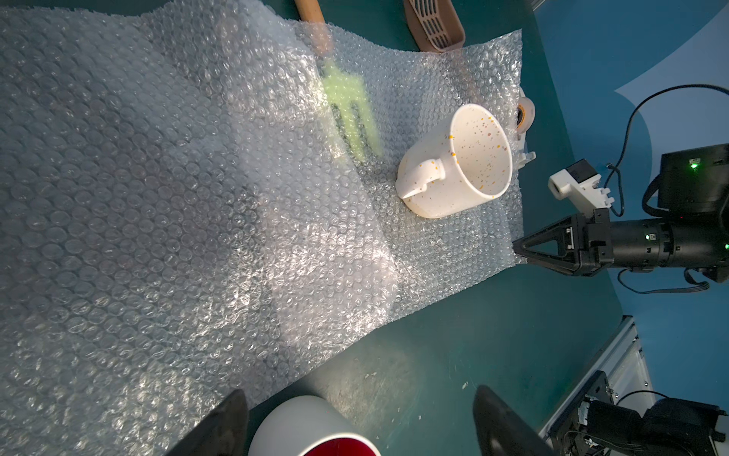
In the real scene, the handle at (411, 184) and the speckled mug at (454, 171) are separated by 0.044 meters, point to point.
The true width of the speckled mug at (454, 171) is 0.083 meters.
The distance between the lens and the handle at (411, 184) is 0.261 meters.
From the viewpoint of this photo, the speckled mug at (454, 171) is 0.235 meters away.
